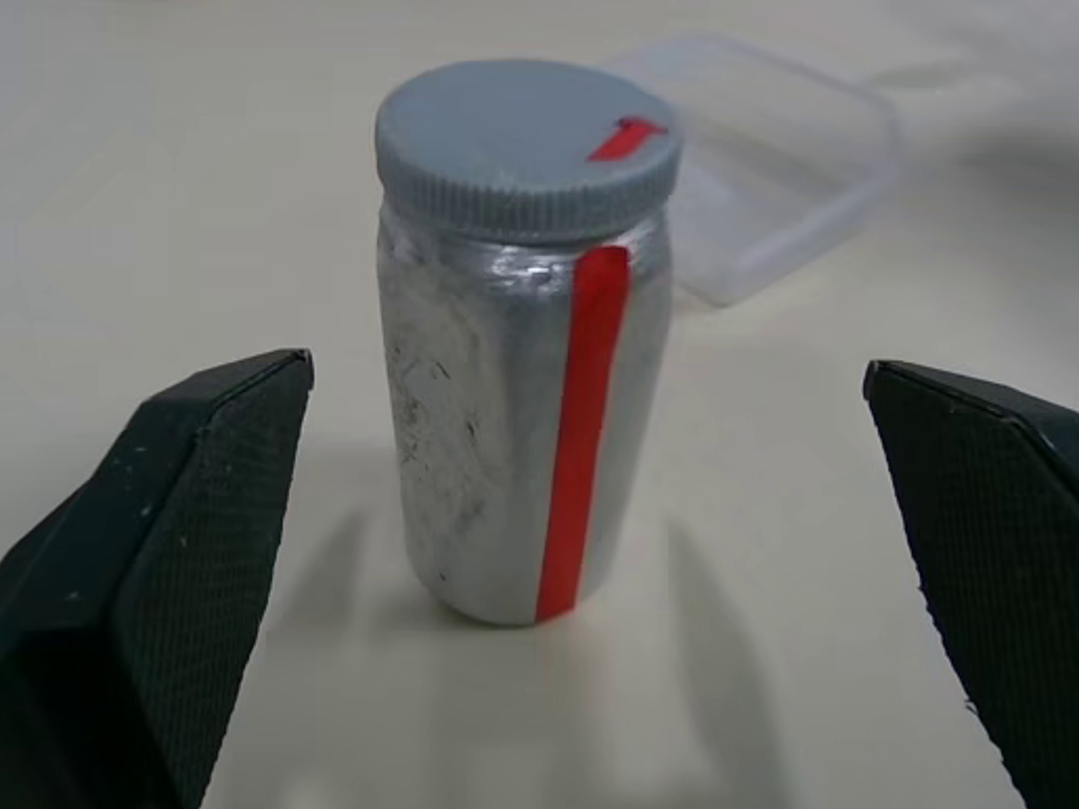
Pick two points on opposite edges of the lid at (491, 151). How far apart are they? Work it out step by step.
True size: about 4.2 cm
Edges: (378, 151), (679, 151)
Size in the image = 679 - 378 = 301 px
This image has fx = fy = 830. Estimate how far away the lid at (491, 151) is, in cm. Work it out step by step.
Depth = focal length * true size / size in the image = 830 * 4.2 / 301 = 11.6 cm
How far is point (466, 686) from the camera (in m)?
0.165
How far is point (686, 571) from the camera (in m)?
0.188
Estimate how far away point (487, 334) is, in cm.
11.8
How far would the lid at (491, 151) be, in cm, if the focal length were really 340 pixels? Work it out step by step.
Depth = focal length * true size / size in the image = 340 * 4.2 / 301 = 4.7 cm
